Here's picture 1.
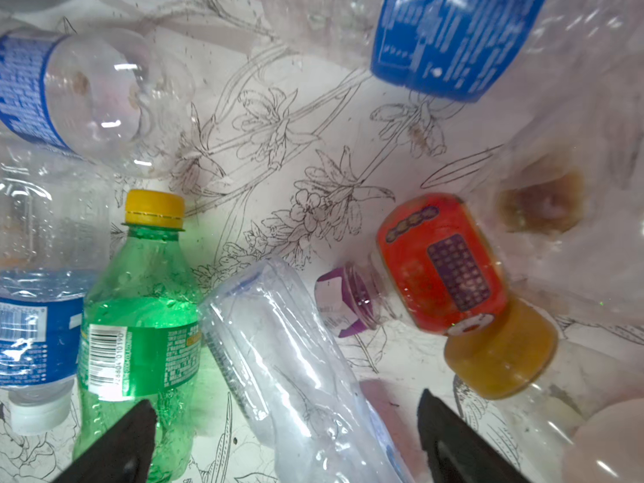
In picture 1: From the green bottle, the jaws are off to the right as seen in the photo.
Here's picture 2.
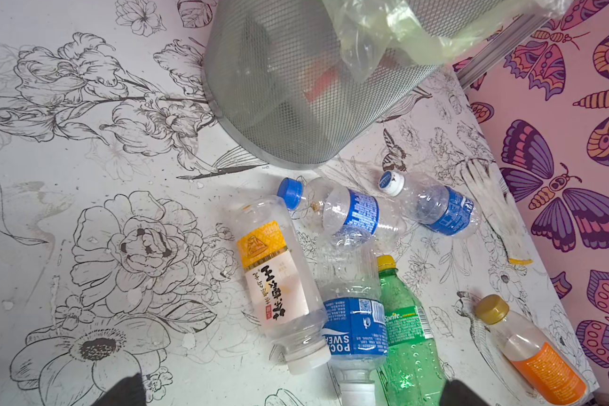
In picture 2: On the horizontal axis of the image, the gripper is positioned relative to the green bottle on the left.
